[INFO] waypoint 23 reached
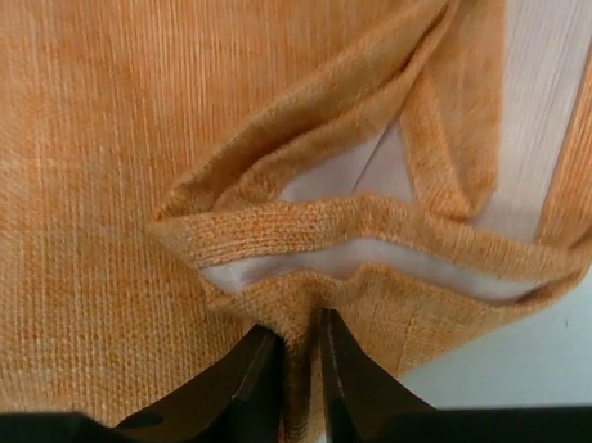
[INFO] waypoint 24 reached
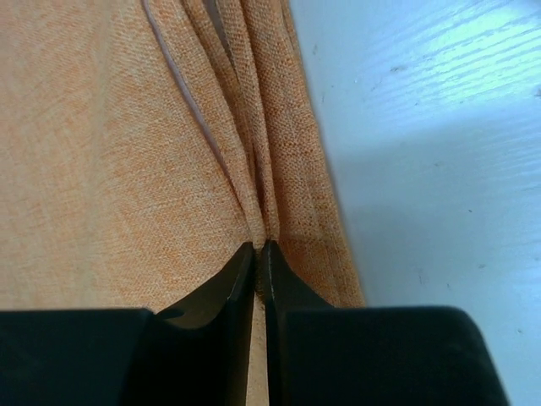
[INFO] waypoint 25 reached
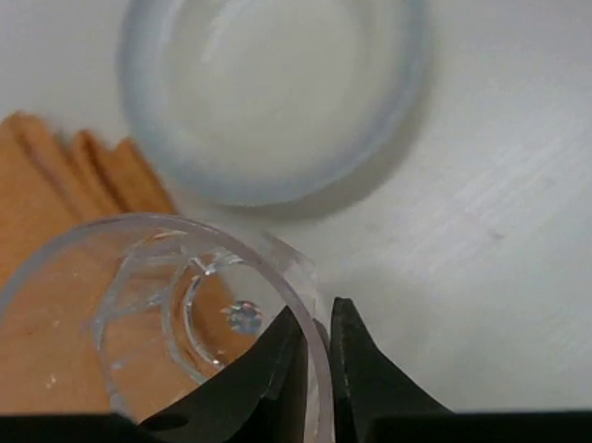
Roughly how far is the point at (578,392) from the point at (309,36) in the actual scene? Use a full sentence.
Between the point at (578,392) and the point at (309,36), the distance is 9.4 in.

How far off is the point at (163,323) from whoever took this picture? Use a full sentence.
The photo places the point at (163,323) at a depth of 9.5 in.

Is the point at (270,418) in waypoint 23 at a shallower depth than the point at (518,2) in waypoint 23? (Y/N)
Y.

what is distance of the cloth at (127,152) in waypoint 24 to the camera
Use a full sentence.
The cloth at (127,152) in waypoint 24 has a depth from the camera of 7.1 in.

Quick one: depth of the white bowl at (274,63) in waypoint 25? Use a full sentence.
From where the picture was taken, the white bowl at (274,63) in waypoint 25 is about 13.1 in away.

